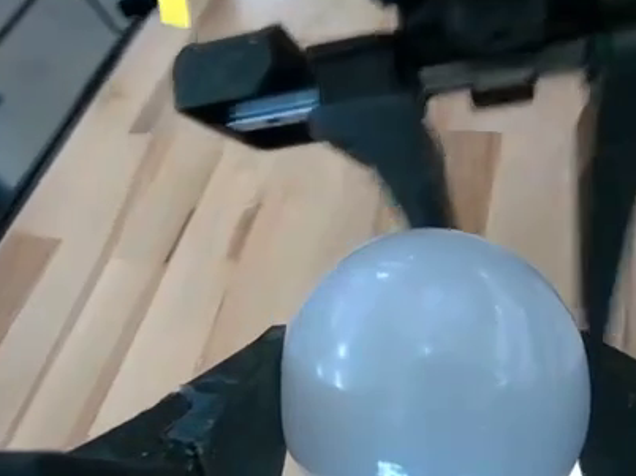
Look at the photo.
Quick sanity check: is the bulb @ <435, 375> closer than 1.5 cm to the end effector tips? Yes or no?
no
